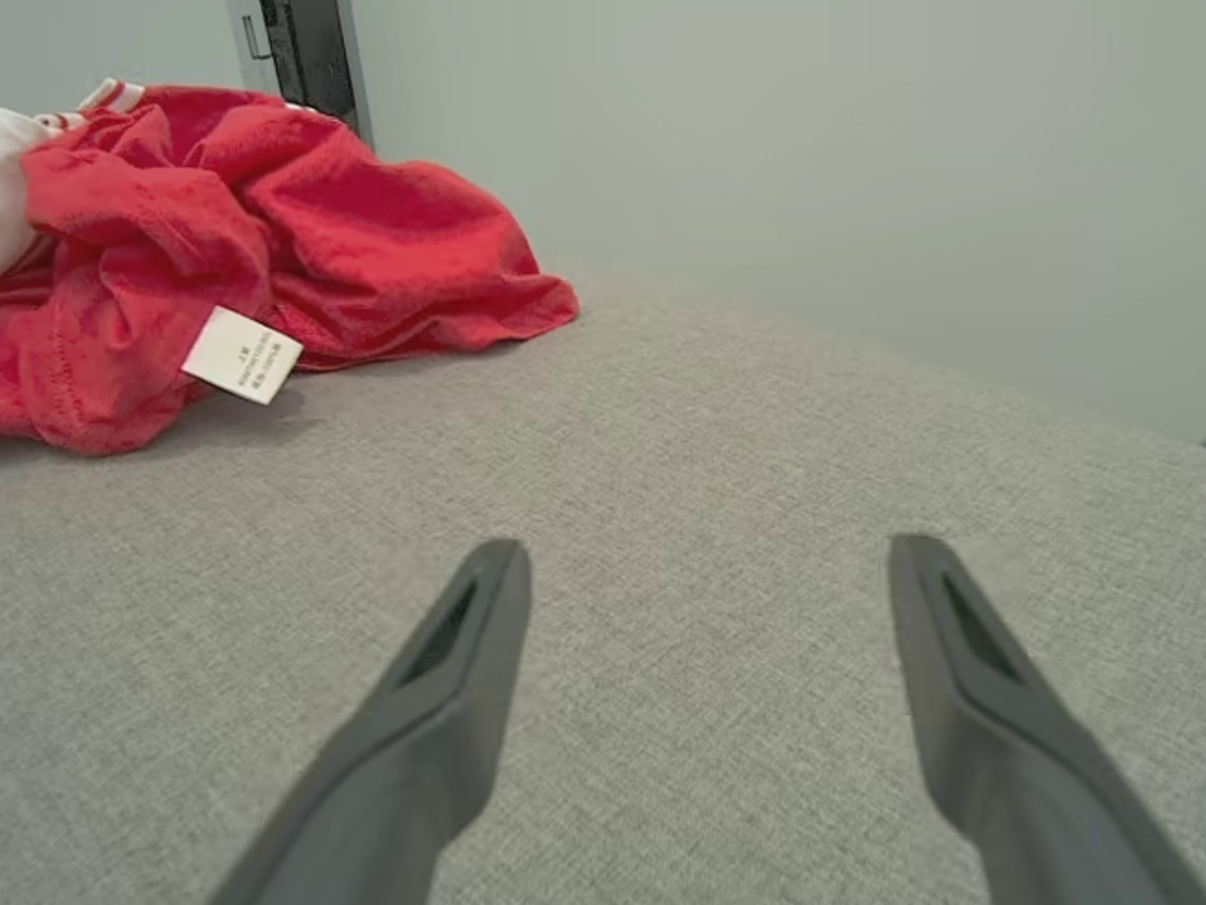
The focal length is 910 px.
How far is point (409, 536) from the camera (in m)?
0.277
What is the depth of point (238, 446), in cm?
33.0
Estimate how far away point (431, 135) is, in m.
1.043
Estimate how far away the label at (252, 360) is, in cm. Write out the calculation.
Actual span ≈ 3.3 cm
Edge pixels: (199, 337), (285, 375)
Span in the image = sqrt((285 - 199)^2 + (375 - 337)^2) = 94 px
Distance = focal length * actual span / span in the image = 910 * 3.3 / 94 = 31.9 cm
